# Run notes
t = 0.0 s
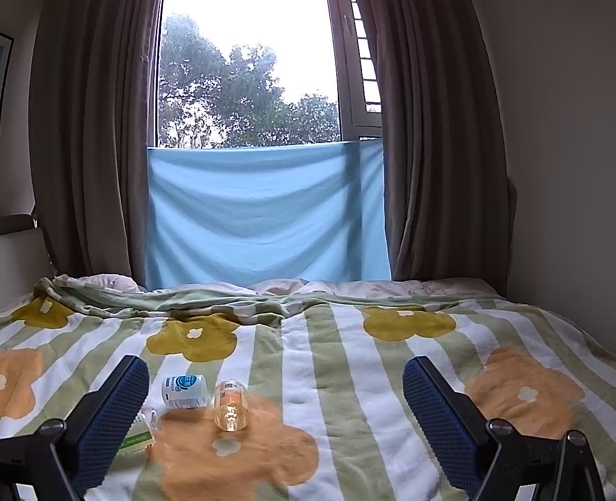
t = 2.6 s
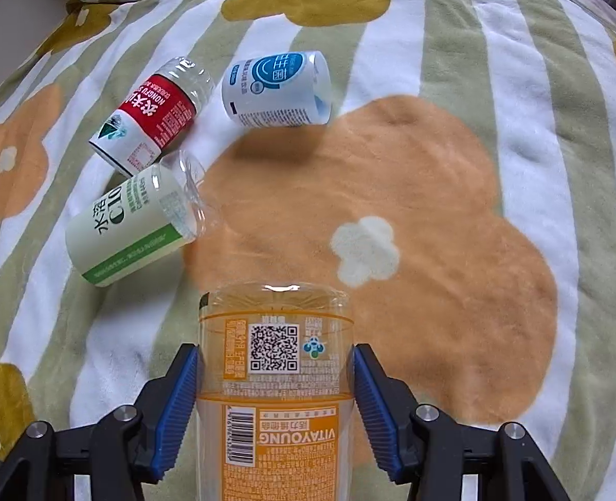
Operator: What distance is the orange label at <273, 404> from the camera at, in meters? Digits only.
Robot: 0.083
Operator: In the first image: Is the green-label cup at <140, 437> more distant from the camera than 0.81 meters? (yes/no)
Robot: No
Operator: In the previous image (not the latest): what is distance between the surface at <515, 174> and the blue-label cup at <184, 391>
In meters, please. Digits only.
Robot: 1.247
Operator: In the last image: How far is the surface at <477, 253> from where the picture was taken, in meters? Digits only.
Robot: 0.177
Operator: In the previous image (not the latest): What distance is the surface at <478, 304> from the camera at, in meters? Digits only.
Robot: 0.841
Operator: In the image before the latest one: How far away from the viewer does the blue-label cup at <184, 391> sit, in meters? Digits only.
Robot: 0.475
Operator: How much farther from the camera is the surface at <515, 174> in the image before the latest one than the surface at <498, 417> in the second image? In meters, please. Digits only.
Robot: 0.850
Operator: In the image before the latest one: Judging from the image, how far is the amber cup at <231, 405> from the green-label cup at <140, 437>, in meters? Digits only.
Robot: 0.176
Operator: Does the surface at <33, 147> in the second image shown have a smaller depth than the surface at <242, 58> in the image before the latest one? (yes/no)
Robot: Yes
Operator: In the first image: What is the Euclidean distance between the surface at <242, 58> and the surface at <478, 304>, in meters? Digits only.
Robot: 1.243
